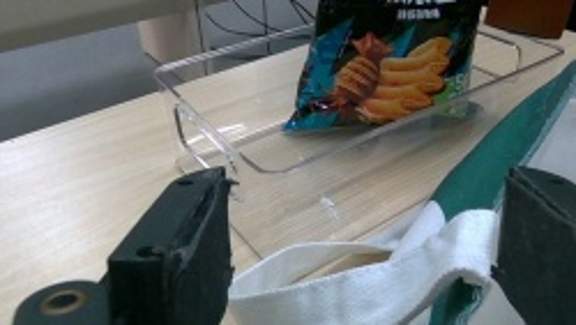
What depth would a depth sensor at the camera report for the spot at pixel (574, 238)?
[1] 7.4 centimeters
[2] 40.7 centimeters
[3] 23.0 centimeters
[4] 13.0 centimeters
1
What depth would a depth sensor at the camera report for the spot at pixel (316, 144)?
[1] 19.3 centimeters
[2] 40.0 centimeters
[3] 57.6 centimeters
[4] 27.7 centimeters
2
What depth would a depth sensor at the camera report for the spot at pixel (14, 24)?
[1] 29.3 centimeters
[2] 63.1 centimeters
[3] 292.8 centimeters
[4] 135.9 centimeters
4
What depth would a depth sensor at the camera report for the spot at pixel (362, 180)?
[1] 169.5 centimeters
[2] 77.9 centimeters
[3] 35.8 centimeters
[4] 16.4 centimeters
3
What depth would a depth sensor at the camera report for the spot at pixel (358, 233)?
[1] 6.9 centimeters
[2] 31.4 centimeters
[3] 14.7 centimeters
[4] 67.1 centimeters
2
